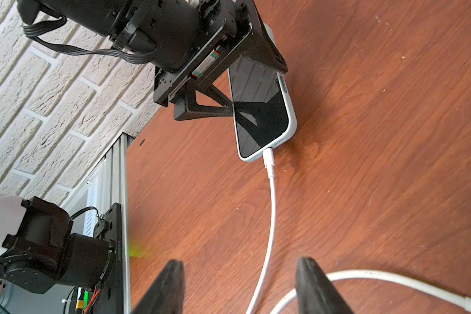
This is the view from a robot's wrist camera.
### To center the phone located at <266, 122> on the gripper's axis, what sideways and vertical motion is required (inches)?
0.9 in to the right; 1.0 in down.

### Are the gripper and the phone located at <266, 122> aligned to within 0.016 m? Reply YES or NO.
NO.

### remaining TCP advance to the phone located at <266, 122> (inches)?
7.1 in.

